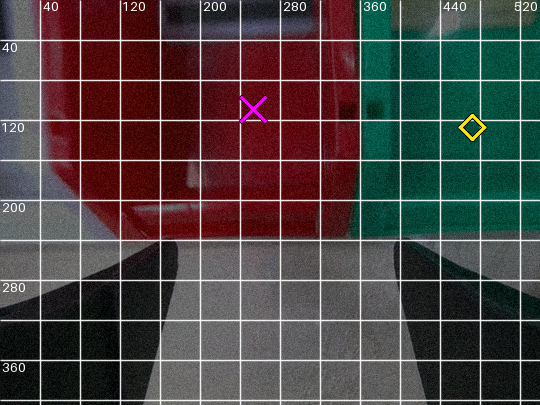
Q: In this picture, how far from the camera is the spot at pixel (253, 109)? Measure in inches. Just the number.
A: 8.4
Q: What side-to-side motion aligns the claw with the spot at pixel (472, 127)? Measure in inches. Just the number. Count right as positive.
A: 4.2
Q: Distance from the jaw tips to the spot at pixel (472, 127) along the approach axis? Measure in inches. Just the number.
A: 3.3
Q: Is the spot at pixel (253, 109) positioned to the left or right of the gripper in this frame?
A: left
